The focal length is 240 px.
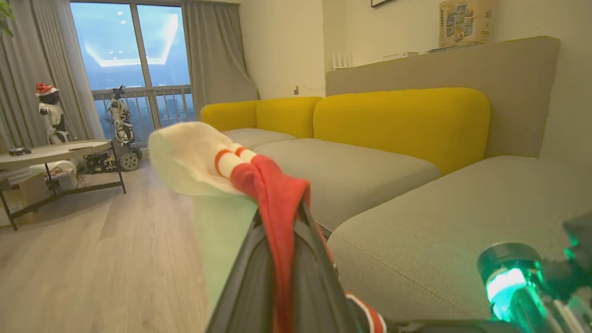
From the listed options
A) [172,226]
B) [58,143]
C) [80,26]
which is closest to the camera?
[172,226]

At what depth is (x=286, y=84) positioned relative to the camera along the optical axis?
290.1 centimetres

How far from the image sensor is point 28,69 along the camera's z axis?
2396mm

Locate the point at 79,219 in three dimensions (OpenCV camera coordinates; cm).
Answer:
(-147.9, 36.2, 156.4)

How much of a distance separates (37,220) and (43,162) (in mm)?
490

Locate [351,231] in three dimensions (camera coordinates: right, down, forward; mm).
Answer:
(143, 170, 642)

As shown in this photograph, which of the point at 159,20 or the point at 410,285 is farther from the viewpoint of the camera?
the point at 159,20

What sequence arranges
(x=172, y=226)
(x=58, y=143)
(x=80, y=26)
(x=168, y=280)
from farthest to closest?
1. (x=80, y=26)
2. (x=58, y=143)
3. (x=172, y=226)
4. (x=168, y=280)

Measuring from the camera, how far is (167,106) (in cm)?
352.7

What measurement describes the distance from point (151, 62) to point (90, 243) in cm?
290.8

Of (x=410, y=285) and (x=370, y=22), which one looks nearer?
(x=410, y=285)

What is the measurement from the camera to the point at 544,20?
1080 millimetres

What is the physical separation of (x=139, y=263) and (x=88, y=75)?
3.129 meters

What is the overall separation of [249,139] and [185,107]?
2178mm

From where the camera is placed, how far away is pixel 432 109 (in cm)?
116.1

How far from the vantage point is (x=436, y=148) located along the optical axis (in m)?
1.179

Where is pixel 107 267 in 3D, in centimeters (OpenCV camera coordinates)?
(-87.7, 47.1, 107.4)

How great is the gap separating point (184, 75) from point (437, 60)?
339.3cm

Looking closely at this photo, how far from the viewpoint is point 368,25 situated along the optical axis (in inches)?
82.10

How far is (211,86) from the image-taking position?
3.490m

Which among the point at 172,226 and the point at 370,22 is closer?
the point at 172,226

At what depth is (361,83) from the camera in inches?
71.49

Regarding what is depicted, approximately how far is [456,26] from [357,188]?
1.220m
